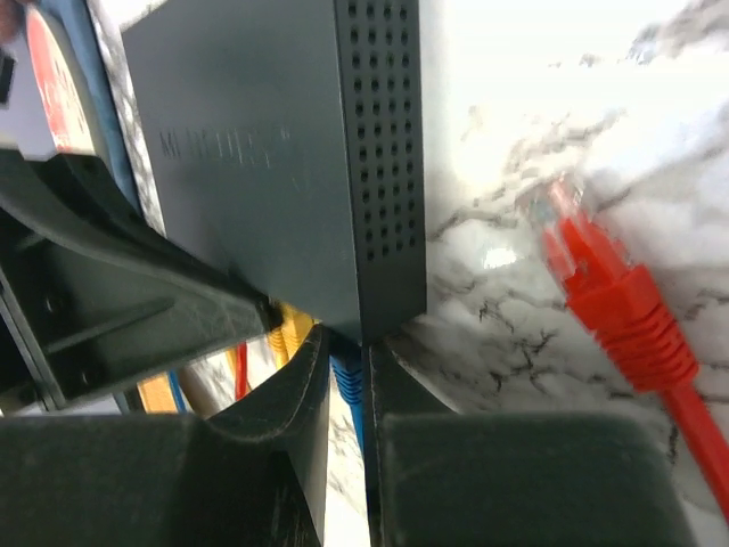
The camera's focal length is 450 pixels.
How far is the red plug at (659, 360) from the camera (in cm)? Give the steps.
Physical size ≈ 1.2 cm
Edges: (630, 382), (686, 341)
Size in the image = sqrt((686 - 630)^2 + (382 - 341)^2) = 69 px
Distance from the camera = focal length * physical size / size in the image = 450 * 1.2 / 69 = 7.8 cm
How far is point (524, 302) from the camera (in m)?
0.106
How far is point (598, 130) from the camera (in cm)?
8.2
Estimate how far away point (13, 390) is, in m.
0.157
